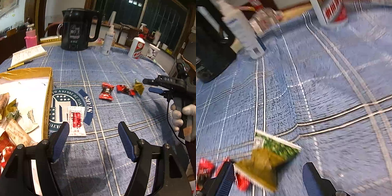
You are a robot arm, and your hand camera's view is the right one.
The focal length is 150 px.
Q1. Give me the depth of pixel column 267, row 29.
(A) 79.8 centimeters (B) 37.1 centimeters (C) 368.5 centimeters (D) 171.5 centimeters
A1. B

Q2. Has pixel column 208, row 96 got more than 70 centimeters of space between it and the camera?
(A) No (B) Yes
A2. A

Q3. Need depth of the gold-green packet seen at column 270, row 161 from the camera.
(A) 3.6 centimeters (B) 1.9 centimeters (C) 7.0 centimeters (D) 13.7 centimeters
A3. D

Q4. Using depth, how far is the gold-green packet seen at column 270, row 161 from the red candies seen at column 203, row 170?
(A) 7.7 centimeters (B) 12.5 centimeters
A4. B

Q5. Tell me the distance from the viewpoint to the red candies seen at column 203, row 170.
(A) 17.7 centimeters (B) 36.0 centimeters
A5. A

